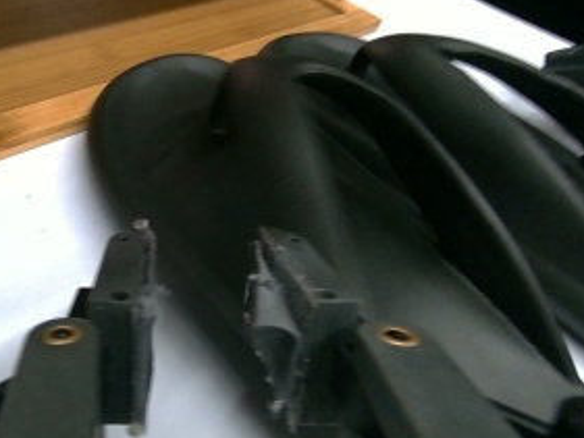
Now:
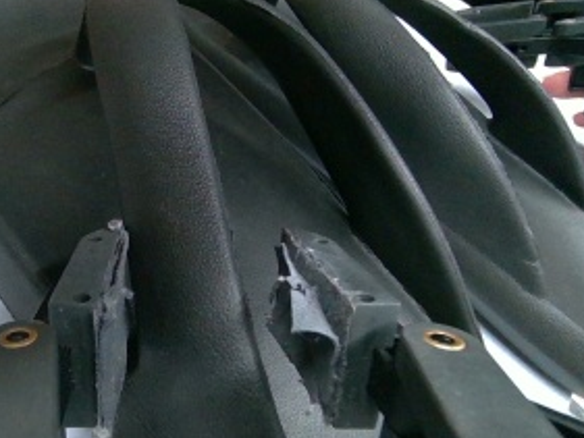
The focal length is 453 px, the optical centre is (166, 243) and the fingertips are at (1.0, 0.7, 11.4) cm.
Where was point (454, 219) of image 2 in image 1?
[545, 244]
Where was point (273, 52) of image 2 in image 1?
[367, 115]
